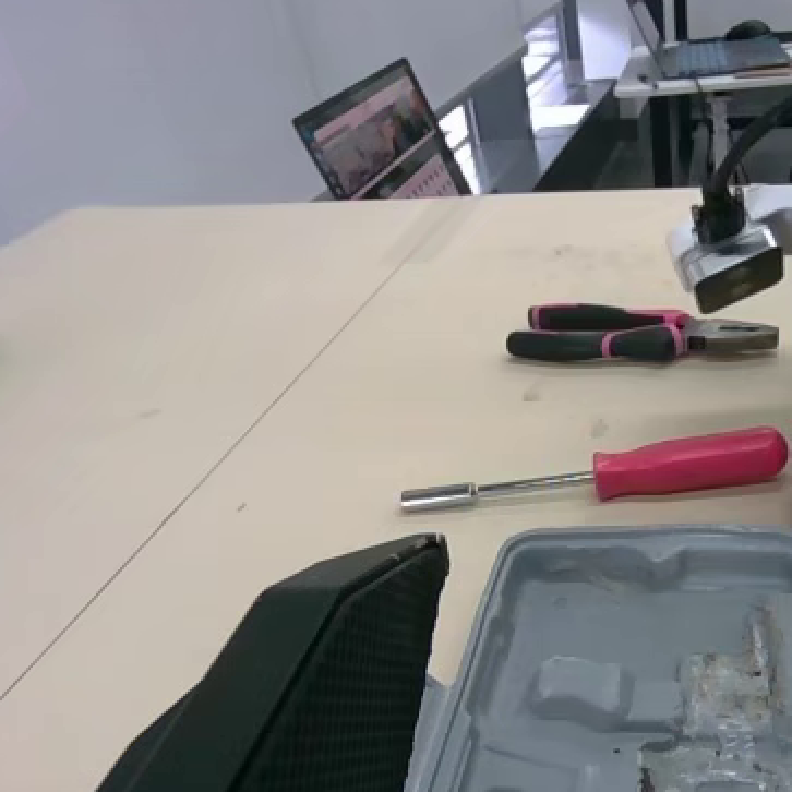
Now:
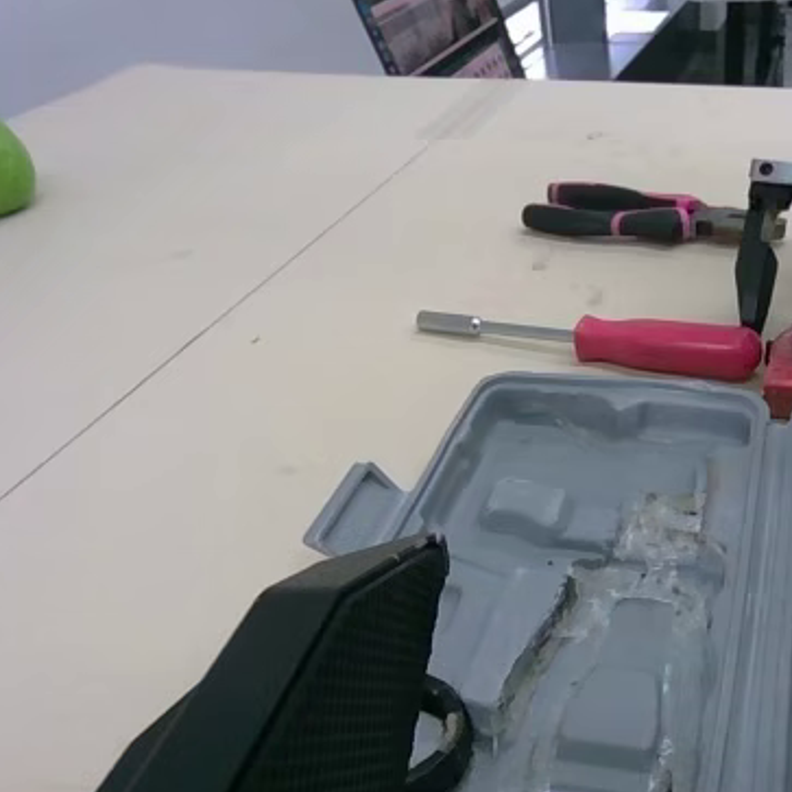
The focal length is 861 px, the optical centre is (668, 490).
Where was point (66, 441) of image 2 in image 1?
[44, 649]
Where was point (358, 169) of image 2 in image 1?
[324, 304]
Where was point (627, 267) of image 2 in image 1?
[624, 389]
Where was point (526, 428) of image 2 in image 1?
[558, 589]
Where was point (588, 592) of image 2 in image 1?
[662, 780]
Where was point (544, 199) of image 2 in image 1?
[526, 325]
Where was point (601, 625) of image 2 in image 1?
out of view
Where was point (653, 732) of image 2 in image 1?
out of view
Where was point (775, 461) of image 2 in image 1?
out of view
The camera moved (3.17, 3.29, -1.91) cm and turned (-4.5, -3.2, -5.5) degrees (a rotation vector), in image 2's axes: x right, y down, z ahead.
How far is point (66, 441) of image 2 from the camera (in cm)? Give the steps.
Same point in image 1: (44, 649)
Lens distortion: small
With the camera's turn undone = (44, 649) rotated by (4.5, 3.2, 5.5) degrees = (111, 520)
Disparity in y = 520 - 441 = 79 px
Pixels from centre = 520 - 490 = 30 px
Depth = (focal length × move down - pixels from centre × move ahead) / disparity = (861 × 3.29 - 30 × (-1.91)) / 79 = (2832.69 - (-57.3)) / 79 = 2889.99 / 79 = 36.6 cm
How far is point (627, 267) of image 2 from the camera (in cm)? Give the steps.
Same point in image 1: (624, 389)
Lens distortion: small
With the camera's turn undone = (624, 389) rotated by (4.5, 3.2, 5.5) degrees = (685, 318)
Disparity in x = 685 - 627 = 58 px
Pixels from centre = 685 - 668 = 17 px
Depth = (focal length × move right - pixels from centre × move ahead) / disparity = (861 × 3.17 - 17 × (-1.91)) / 58 = (2729.37 - (-32.47)) / 58 = 2761.84 / 58 = 47.6 cm
